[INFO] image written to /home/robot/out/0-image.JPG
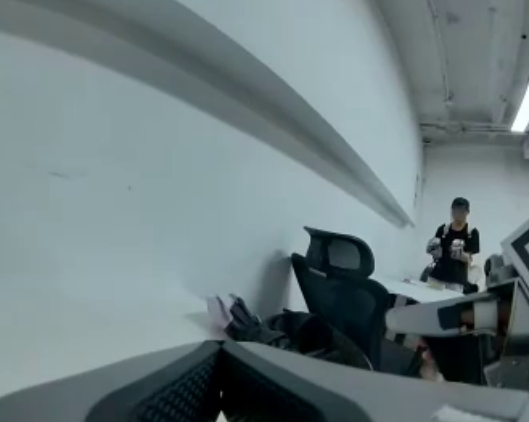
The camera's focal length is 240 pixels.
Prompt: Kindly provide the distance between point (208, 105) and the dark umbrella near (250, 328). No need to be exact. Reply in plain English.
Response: Roughly 638 mm.

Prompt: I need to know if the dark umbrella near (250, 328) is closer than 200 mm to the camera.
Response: No.

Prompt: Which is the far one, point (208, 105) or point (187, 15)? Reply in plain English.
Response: Point (208, 105) is further away.

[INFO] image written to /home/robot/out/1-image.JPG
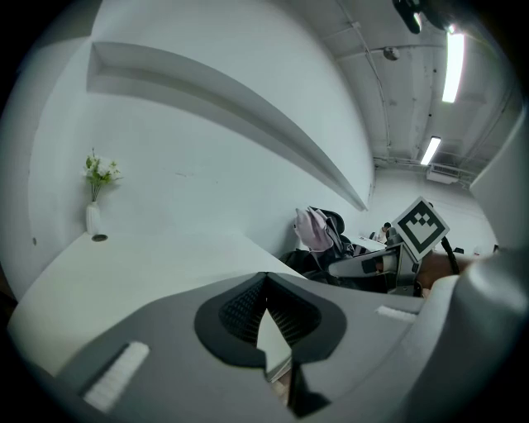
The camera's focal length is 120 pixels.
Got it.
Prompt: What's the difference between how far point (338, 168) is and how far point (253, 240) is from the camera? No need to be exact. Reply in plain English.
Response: Around 282 mm deeper.

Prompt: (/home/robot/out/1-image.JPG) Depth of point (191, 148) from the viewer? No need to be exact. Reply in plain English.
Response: Somewhere near 479 mm.

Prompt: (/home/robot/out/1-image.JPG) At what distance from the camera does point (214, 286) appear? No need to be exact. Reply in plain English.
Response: Around 79 mm.

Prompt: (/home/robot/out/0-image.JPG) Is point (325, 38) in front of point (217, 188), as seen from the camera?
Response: No.

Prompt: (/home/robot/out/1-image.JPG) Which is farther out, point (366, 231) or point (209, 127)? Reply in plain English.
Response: Point (366, 231) is farther.

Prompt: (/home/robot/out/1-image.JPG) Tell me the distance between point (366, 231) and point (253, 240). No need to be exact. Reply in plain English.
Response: Best guess: 4136 mm.

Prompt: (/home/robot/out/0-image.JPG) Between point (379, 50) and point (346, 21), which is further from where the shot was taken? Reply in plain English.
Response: Point (379, 50), it's more distant.

